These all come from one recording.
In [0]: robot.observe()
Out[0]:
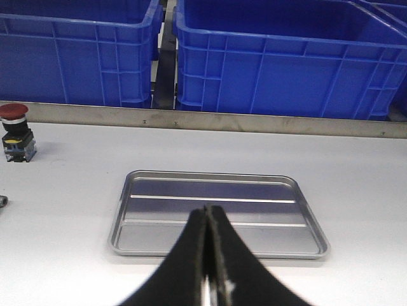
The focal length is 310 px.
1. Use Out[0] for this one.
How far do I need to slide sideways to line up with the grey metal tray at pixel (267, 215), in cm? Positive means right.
7.7
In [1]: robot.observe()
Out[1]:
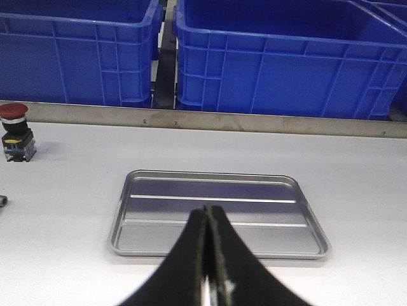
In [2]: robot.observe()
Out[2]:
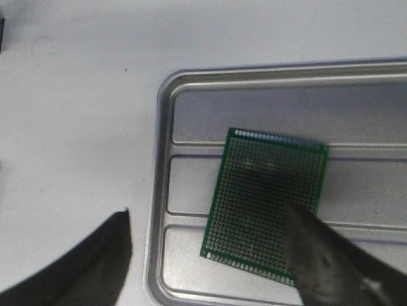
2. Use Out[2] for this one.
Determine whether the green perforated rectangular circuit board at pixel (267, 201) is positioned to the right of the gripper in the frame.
Yes.
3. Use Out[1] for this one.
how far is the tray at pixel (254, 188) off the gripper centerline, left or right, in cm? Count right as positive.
6.9
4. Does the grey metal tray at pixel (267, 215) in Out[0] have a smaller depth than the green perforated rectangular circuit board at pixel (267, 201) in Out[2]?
No.
